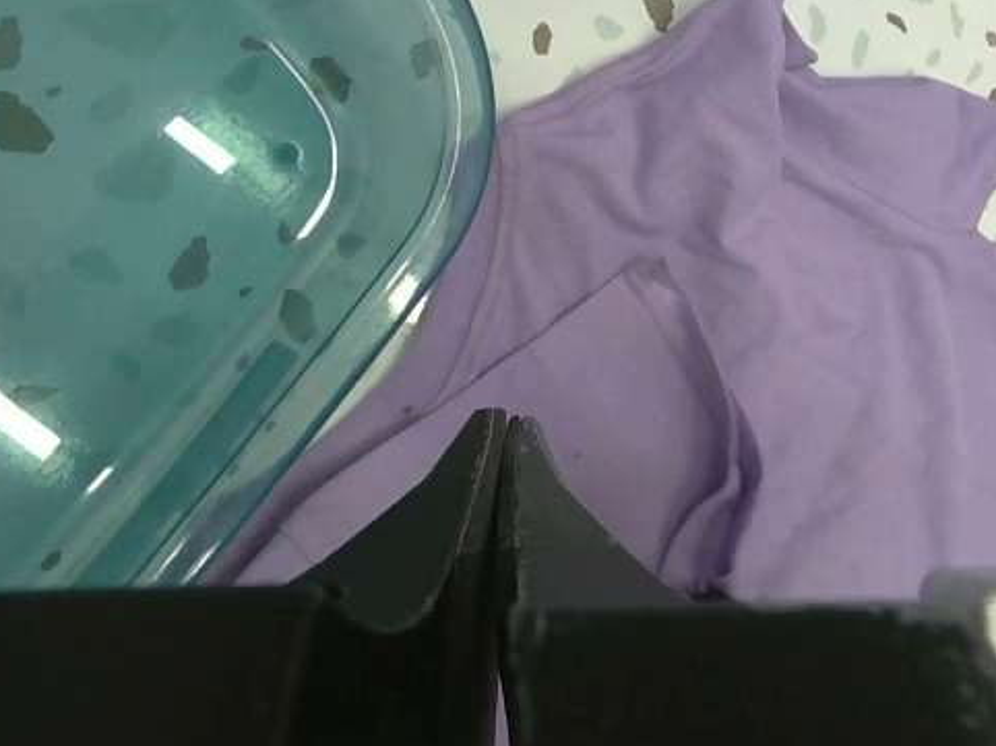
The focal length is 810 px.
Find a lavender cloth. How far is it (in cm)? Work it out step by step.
Pixel: (806, 391)
Edge pixels: (725, 586), (800, 42)
Size in the image = sqrt((800 - 725)^2 + (586 - 42)^2) = 549 px
True size: about 24.6 cm
Depth = focal length * true size / size in the image = 810 * 24.6 / 549 = 36.3 cm
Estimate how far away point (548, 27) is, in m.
0.338
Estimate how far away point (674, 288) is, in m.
0.356
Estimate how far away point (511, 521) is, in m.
0.093
